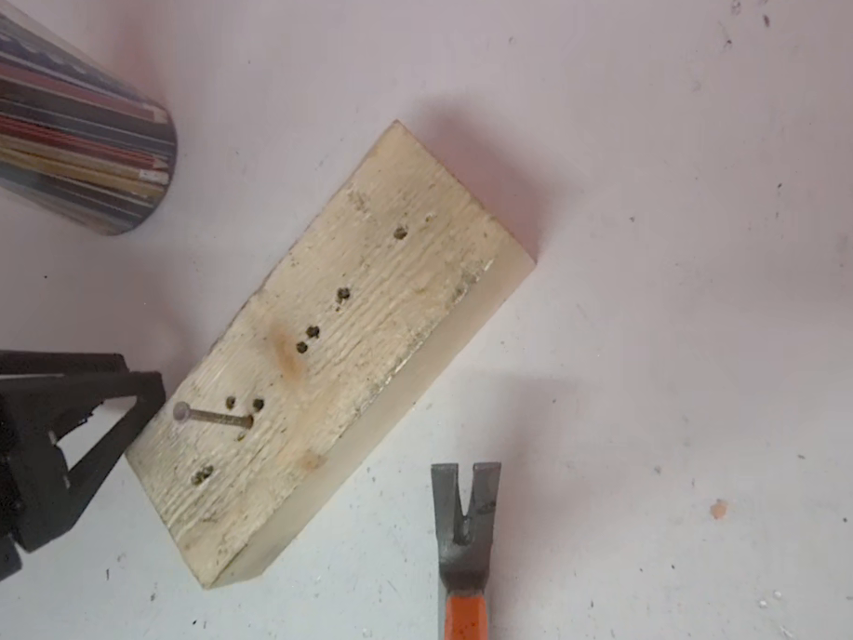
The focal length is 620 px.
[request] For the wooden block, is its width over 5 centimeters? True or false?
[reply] True.
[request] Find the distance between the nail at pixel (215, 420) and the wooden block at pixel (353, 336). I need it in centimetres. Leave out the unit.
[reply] 8
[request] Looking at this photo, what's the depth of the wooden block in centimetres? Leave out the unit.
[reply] 27
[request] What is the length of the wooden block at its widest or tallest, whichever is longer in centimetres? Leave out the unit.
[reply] 20
